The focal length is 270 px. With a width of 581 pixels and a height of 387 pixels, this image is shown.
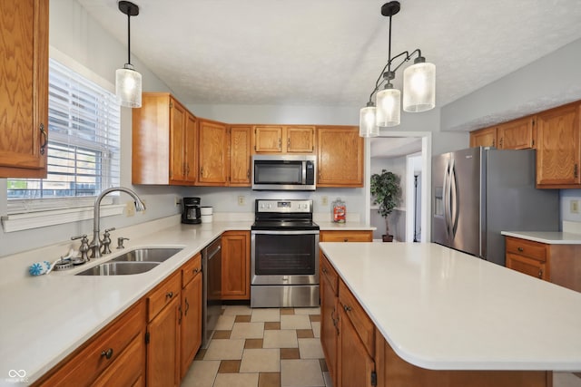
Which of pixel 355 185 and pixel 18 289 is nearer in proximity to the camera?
pixel 18 289

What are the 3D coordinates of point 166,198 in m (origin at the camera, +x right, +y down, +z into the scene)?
(-1.36, 0.06, 2.96)

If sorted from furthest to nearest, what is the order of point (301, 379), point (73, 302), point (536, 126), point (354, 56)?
point (536, 126), point (354, 56), point (301, 379), point (73, 302)

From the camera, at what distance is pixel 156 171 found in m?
2.24

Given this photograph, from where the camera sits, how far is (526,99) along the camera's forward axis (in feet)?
7.97

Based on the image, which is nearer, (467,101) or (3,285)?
(3,285)

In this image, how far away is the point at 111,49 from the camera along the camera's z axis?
199cm

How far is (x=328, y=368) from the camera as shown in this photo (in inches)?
70.9

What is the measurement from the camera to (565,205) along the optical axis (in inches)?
109

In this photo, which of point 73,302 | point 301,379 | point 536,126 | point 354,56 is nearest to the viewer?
point 73,302

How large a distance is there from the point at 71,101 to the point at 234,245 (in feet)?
6.31

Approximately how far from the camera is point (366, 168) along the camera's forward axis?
355cm

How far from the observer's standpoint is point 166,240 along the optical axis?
7.11 feet

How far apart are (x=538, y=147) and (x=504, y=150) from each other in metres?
0.30

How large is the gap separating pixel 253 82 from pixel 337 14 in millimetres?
1275

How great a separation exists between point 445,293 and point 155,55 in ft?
8.78

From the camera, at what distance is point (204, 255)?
7.08 feet

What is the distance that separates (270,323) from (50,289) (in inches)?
77.0

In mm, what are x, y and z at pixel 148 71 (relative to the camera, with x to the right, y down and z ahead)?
(-1343, -1158, 2541)

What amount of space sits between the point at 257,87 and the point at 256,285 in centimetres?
218

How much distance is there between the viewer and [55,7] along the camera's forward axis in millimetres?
1488

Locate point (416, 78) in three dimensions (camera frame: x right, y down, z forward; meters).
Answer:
(0.59, -0.54, 1.26)

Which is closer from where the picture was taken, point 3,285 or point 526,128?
point 3,285
